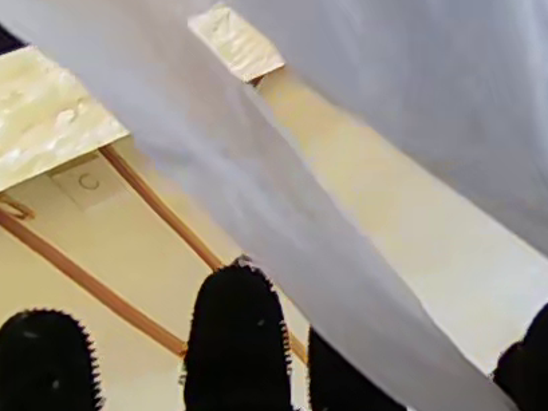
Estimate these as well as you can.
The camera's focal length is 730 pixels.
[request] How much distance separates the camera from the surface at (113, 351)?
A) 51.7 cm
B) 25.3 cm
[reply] A
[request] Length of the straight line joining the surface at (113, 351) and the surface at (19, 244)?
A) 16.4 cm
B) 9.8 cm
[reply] B
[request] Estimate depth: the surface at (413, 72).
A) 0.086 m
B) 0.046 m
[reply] A
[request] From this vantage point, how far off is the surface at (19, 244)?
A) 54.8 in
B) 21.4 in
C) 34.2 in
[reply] B
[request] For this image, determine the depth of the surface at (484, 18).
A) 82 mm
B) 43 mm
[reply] A
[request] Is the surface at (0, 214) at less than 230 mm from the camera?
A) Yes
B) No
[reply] B
